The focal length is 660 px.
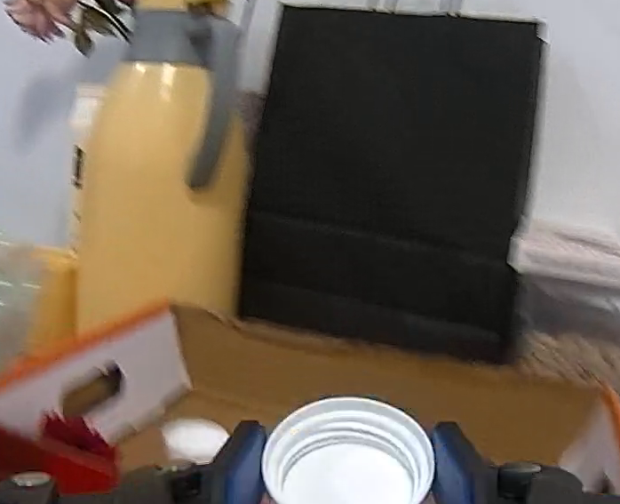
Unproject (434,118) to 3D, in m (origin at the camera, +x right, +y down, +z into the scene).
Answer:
(0.105, -0.113, 0.546)

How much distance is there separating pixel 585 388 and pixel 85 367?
1.065 ft

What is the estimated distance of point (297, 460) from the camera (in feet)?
0.432

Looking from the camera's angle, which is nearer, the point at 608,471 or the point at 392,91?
the point at 608,471

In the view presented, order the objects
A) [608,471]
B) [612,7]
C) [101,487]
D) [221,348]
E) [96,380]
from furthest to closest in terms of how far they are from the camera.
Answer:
[612,7]
[221,348]
[96,380]
[608,471]
[101,487]

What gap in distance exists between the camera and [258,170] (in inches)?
24.36

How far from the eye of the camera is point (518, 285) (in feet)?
1.770

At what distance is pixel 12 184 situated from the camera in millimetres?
903

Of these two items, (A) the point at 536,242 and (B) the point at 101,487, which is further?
(A) the point at 536,242

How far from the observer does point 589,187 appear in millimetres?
605

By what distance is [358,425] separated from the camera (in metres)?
0.138

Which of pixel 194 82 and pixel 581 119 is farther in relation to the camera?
pixel 581 119

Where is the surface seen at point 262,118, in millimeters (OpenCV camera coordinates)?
(-45, -125, 613)

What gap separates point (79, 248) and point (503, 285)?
0.355 meters

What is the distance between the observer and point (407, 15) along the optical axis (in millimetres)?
552

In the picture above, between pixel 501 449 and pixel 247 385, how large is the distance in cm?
19.1

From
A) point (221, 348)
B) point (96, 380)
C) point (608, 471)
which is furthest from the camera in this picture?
point (221, 348)

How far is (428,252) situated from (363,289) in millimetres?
69

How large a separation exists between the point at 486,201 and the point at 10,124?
0.705 m

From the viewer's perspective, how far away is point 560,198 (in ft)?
2.024

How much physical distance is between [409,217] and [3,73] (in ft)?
2.218

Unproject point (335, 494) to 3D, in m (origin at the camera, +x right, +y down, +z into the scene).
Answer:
(0.005, 0.048, 0.126)

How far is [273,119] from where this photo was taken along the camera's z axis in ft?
1.998
